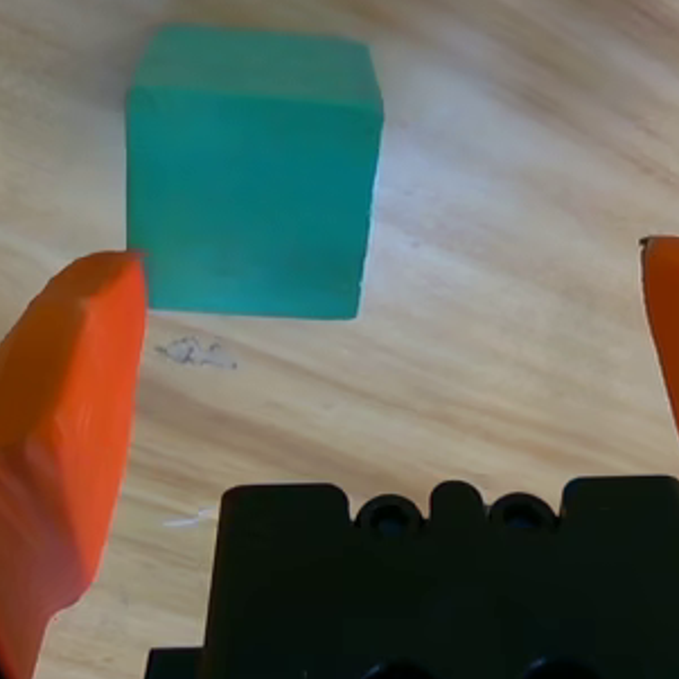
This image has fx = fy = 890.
| grip width for the green cube | 4.1 cm |
